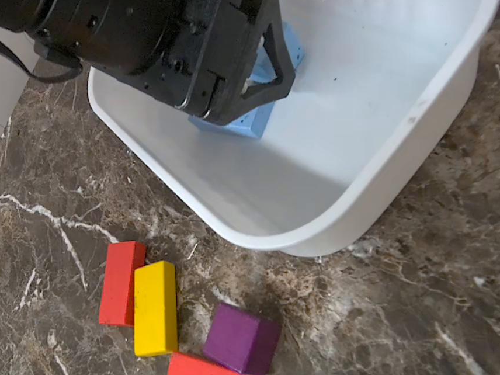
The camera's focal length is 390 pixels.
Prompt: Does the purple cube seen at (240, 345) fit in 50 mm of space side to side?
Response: Yes.

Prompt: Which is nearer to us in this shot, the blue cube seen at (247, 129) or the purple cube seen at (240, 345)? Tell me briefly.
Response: Should be the purple cube.

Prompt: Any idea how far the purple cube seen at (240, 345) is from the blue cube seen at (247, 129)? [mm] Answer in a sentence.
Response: It comes to 133 mm.

